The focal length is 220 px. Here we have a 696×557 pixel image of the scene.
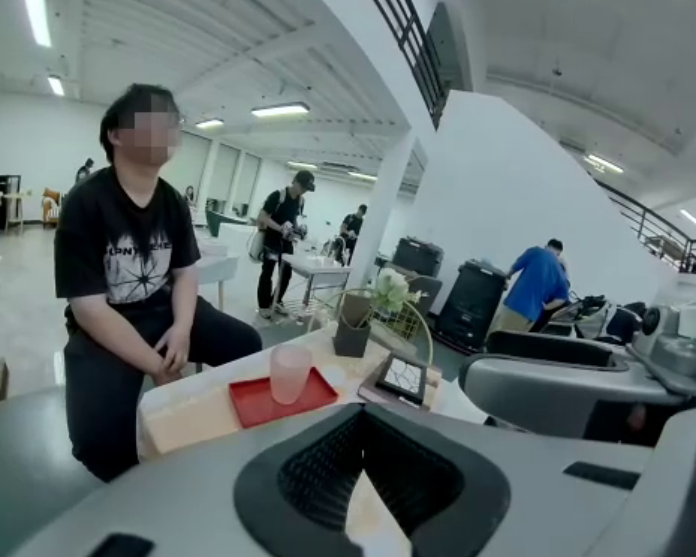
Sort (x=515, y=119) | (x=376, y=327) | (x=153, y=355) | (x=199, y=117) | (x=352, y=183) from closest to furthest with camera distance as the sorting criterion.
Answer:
1. (x=153, y=355)
2. (x=376, y=327)
3. (x=515, y=119)
4. (x=199, y=117)
5. (x=352, y=183)

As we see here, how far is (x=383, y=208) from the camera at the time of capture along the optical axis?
2698 millimetres

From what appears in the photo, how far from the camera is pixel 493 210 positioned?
2.637 metres

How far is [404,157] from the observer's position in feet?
8.609

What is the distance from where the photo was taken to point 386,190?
8.788 feet

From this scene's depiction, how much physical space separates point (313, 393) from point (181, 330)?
474mm

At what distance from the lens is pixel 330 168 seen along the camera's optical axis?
5373 millimetres

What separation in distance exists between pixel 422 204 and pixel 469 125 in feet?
4.653

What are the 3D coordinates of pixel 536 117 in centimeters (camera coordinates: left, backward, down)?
(-369.6, -317.2, -332.2)

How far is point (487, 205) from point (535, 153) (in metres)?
1.074

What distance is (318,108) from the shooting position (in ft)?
9.936

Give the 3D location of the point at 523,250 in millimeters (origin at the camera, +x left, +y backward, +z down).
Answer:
(-2282, -2495, -398)

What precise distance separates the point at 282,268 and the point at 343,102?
2.445m

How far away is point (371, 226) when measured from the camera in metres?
2.761

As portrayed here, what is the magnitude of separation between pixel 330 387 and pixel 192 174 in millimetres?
5979

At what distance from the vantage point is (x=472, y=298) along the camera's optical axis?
2317 mm

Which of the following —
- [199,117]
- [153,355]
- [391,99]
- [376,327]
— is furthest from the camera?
[199,117]

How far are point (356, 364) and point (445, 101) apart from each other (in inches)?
169.53

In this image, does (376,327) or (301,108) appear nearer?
(376,327)

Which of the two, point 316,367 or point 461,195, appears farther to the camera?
point 461,195

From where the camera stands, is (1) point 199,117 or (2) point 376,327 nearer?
(2) point 376,327

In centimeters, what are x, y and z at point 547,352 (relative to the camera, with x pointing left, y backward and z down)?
(-15.3, -13.2, 5.5)

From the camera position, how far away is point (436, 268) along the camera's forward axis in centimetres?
258.4
